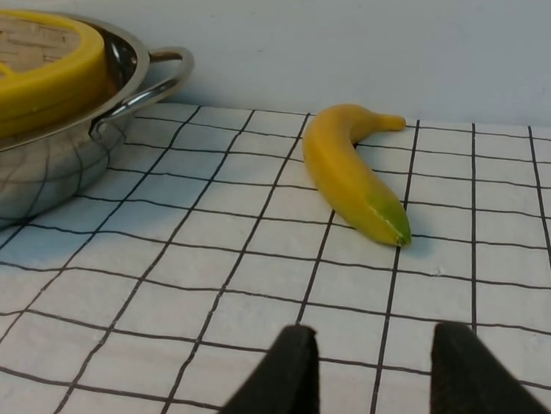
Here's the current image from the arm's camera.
point (410,76)–point (511,394) distance (centimeters): 49
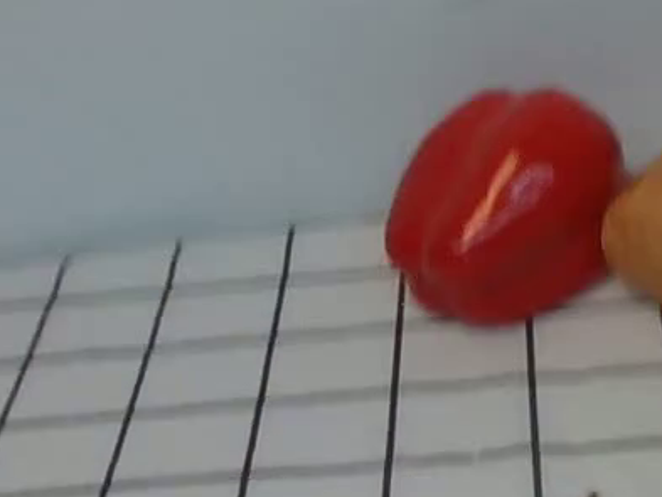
point (415,248)–point (642,17) distance (centimeters): 12
